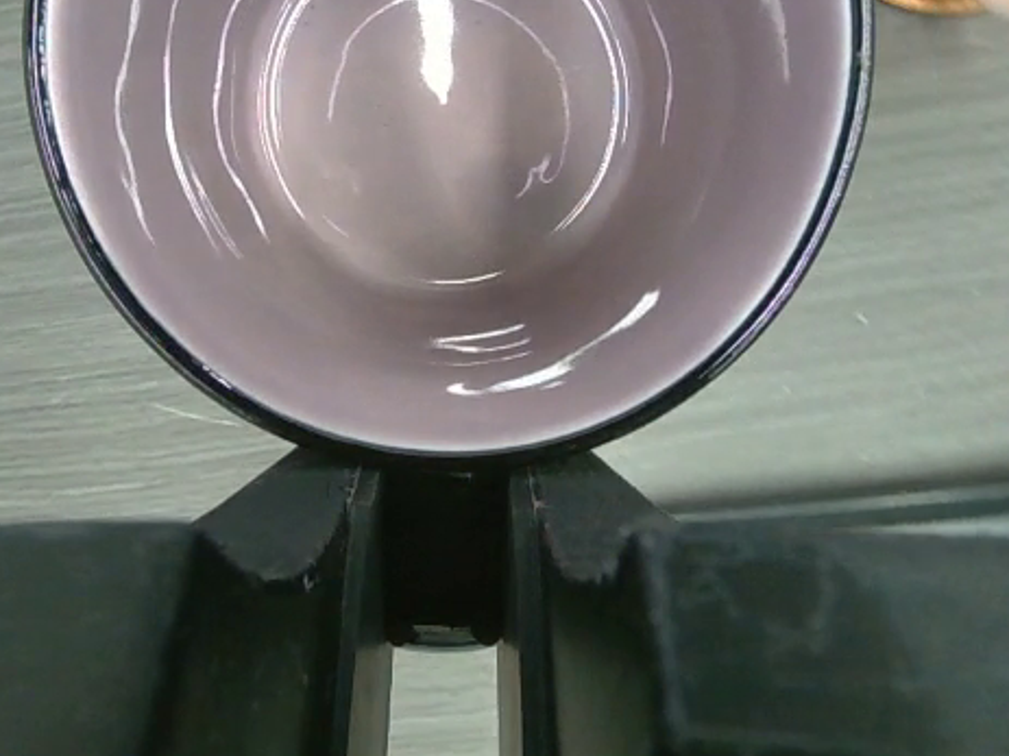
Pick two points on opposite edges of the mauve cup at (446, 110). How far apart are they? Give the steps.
Actual span: about 8.6 cm
Endpoints: (33, 110), (864, 110)
Span in pixels = 864 - 33 = 831 px
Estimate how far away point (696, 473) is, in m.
0.323
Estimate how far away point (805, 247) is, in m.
0.089
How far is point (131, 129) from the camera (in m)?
0.096
